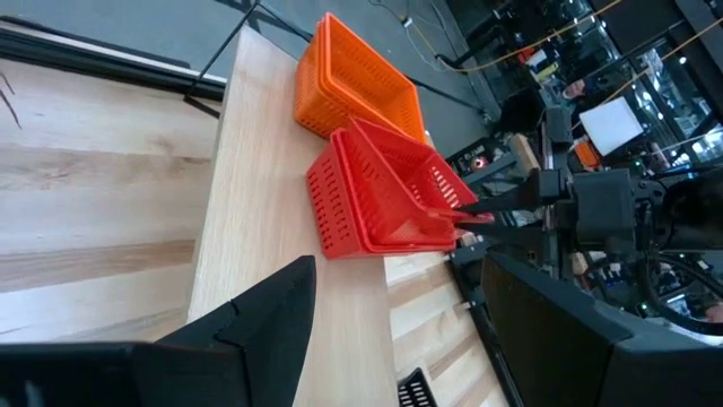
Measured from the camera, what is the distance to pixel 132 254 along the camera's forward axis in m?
0.36

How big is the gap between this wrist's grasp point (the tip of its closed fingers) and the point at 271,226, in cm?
21.7

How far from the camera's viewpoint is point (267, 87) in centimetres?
37.8

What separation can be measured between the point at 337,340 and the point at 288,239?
95 millimetres

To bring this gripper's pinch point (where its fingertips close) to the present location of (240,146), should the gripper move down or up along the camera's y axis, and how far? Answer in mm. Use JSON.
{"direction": "up", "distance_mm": 72}

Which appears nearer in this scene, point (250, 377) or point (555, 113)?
point (250, 377)

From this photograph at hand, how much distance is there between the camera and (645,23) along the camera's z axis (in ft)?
12.58

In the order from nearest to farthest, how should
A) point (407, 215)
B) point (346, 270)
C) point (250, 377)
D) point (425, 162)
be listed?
point (250, 377)
point (407, 215)
point (346, 270)
point (425, 162)

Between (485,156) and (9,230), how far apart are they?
252.8cm

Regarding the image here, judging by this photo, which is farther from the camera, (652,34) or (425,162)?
(652,34)

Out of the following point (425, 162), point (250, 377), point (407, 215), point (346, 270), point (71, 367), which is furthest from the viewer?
point (425, 162)

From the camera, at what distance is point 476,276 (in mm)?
785

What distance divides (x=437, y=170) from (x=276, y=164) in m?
0.19

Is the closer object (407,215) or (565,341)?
(565,341)

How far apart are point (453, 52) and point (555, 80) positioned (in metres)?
1.40

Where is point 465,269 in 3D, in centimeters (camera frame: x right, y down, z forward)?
(22.0, 13.6, 79.7)

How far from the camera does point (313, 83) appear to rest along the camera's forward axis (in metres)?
0.36

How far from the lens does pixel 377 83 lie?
18.60 inches

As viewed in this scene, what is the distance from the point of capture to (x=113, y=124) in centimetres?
39.3

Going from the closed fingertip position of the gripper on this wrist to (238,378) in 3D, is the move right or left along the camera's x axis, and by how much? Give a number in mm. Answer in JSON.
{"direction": "left", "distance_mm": 30}

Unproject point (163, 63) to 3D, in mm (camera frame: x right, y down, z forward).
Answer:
(-254, -180, 457)

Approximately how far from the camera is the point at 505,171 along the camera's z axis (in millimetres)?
2295

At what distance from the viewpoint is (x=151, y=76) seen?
1.421 feet

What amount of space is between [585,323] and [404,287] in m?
0.60

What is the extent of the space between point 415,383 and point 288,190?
33.6 cm

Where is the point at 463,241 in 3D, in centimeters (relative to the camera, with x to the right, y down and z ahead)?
(23.9, 8.3, 89.0)

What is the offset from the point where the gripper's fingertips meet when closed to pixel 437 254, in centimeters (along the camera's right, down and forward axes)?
(14.4, 8.2, 67.0)
